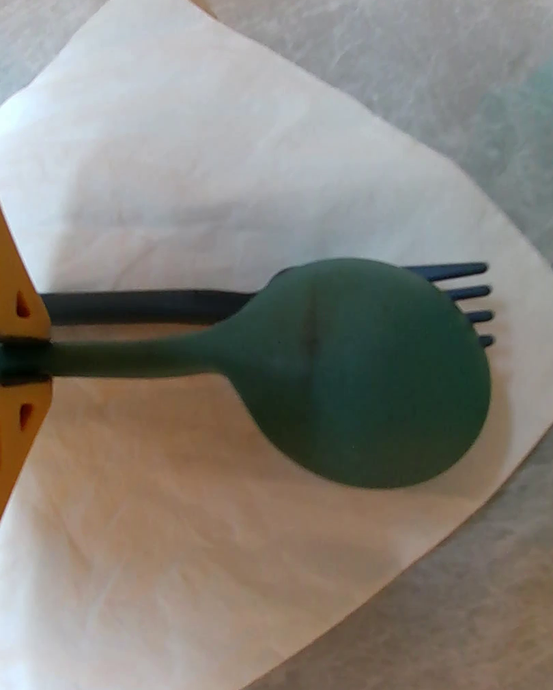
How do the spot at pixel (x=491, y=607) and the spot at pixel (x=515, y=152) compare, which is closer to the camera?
the spot at pixel (x=491, y=607)
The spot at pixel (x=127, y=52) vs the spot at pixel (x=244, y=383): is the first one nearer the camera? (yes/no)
no
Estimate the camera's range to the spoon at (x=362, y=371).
7.5 cm
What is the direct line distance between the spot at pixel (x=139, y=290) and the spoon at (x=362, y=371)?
5.7 cm
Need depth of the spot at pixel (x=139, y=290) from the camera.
10.4 cm
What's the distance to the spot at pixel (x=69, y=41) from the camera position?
13.8 cm
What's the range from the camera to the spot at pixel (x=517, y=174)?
10.5 cm
